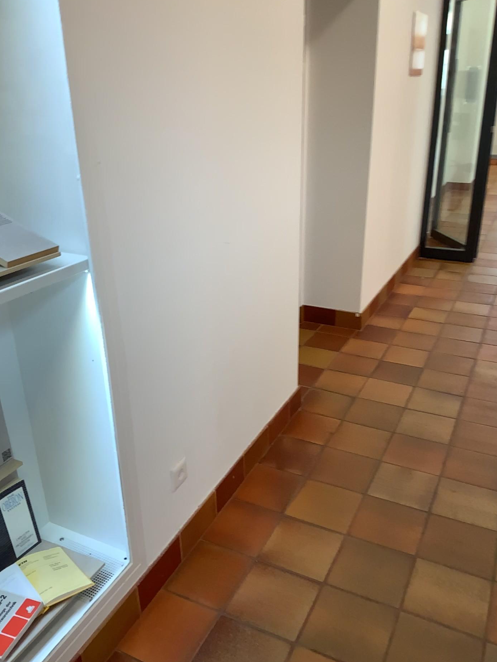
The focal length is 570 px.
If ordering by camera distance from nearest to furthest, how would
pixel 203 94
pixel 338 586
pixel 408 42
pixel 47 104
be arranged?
pixel 47 104 → pixel 203 94 → pixel 338 586 → pixel 408 42

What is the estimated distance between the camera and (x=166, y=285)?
1689mm

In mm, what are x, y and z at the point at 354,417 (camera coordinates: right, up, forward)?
(529, -428, 2861)

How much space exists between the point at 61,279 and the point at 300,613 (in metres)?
1.25

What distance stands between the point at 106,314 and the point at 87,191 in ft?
1.01

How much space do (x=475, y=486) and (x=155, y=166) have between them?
180cm

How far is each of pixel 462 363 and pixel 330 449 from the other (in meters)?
1.22

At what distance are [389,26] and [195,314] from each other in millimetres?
2855

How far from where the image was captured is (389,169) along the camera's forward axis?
401 cm

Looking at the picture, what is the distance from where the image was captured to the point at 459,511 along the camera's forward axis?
223 cm

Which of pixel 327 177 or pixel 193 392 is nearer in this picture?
pixel 193 392

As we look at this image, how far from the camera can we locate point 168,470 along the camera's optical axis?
1886 mm

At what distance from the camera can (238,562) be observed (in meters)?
2.01

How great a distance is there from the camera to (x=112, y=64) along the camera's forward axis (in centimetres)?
134

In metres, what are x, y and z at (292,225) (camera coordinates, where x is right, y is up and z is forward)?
(0.18, 0.44, 2.37)

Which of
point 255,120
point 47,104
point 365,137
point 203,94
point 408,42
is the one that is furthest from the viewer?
point 408,42

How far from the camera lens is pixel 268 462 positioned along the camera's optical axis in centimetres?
253

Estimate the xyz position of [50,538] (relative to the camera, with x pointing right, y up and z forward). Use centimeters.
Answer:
(-65, -68, 190)

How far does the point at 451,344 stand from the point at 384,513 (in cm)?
171

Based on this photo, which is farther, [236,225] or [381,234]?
[381,234]

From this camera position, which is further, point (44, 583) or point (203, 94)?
point (203, 94)

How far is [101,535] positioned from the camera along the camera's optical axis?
1845 mm

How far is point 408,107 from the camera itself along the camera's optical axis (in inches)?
156
